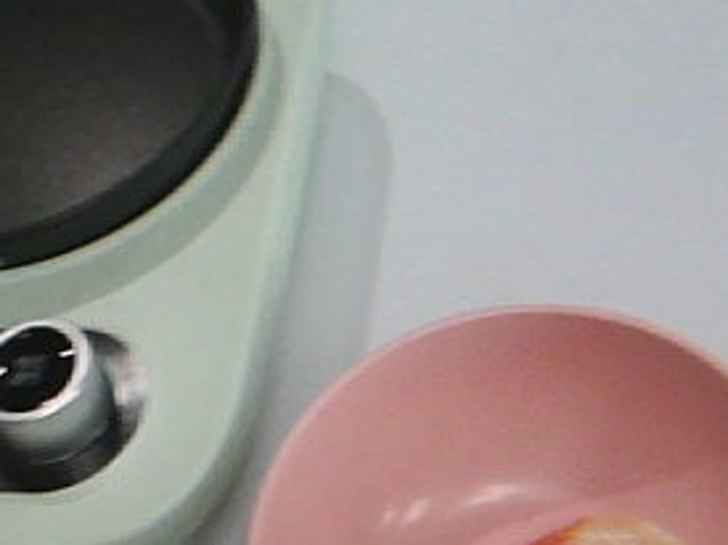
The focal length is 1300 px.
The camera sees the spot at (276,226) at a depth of 37.7 cm.
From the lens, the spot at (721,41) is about 47.3 cm away.
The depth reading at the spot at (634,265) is 41.7 cm.
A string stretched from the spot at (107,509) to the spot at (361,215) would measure 16.0 cm.
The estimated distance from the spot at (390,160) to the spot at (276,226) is 9.4 cm.
